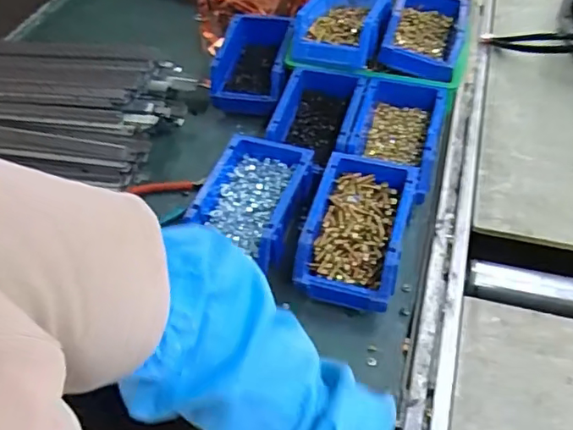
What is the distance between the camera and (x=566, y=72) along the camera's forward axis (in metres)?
0.821

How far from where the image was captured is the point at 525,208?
0.648 m

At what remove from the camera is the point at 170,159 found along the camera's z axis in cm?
72.5

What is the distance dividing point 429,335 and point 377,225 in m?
0.128

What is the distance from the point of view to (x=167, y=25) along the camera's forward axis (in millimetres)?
990

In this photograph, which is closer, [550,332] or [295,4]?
[550,332]

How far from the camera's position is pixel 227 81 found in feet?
2.568

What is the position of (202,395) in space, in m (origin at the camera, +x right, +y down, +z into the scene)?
(-0.051, 0.111, 0.345)

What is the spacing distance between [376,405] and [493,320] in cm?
27.2

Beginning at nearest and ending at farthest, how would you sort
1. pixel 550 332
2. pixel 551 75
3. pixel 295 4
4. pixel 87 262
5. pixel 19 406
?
1. pixel 19 406
2. pixel 87 262
3. pixel 550 332
4. pixel 551 75
5. pixel 295 4

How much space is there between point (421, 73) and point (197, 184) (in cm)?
32.5

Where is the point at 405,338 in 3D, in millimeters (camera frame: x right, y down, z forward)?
(121, 123, 545)

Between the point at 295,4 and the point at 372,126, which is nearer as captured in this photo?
the point at 372,126

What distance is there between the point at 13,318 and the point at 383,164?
0.479 meters

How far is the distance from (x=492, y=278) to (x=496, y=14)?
0.539m

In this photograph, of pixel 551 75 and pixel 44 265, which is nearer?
pixel 44 265

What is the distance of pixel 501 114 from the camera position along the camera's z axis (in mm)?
774

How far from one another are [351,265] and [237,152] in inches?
7.95

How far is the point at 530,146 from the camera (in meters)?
0.730

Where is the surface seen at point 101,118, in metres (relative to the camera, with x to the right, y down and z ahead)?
(-0.236, -0.125, 0.701)

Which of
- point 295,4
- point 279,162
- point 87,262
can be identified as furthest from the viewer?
point 295,4

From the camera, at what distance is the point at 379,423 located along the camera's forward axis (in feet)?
1.144

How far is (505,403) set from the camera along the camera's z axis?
1.701 feet
